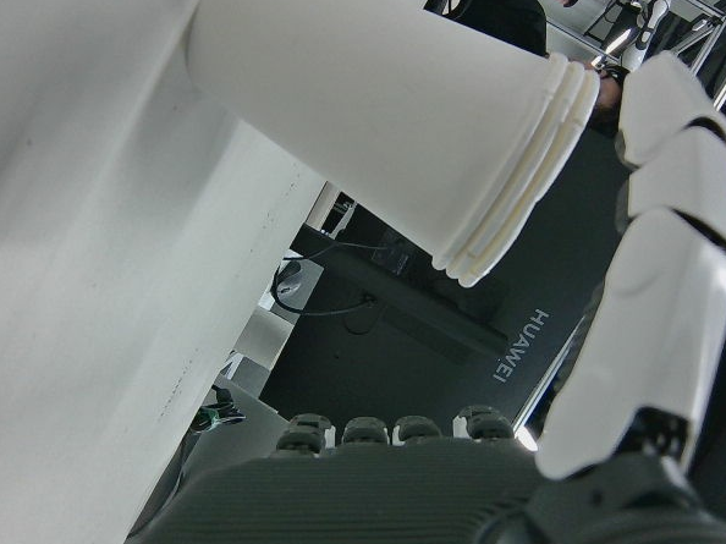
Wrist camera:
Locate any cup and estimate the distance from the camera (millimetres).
380,121, 170 mm
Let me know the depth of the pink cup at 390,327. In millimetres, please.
I can't tell, because I don't see any pink cup.
